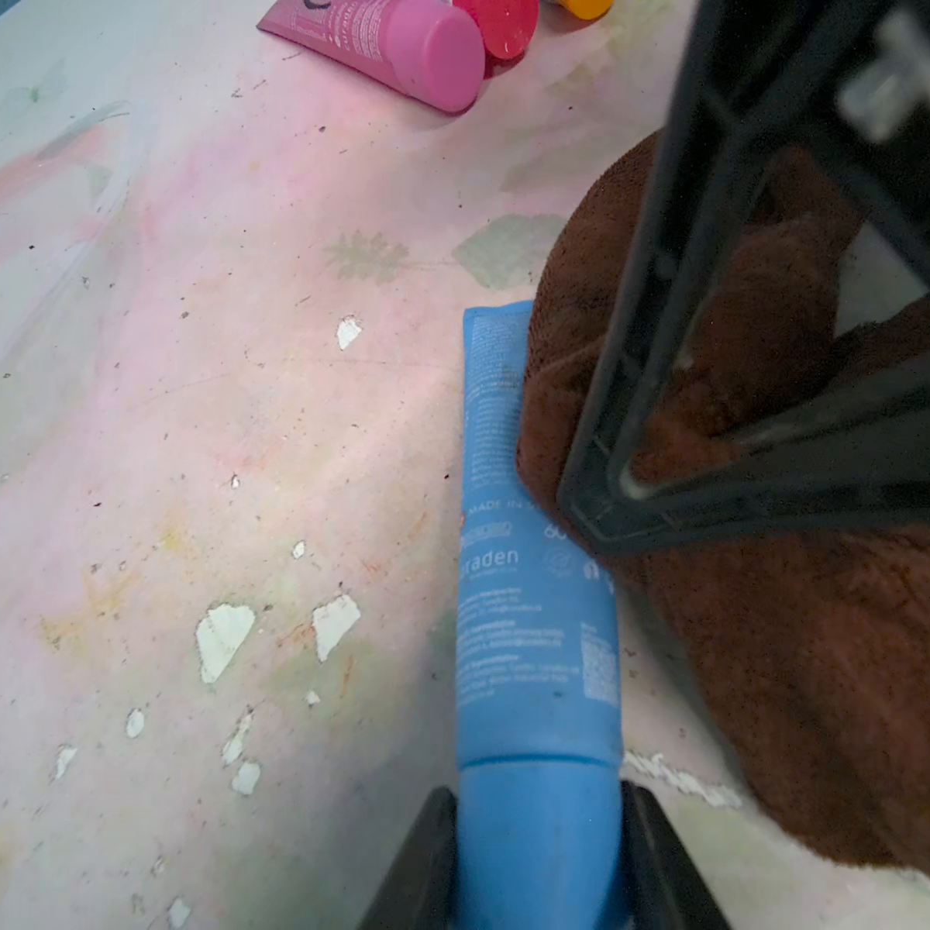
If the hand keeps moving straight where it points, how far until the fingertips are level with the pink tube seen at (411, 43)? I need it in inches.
Approximately 6.4 in.
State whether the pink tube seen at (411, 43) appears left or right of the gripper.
Left.
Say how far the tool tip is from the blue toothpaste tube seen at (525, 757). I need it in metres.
Approximately 0.019 m.
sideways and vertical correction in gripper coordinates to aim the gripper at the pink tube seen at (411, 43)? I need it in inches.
1.7 in to the left, 5.4 in up.
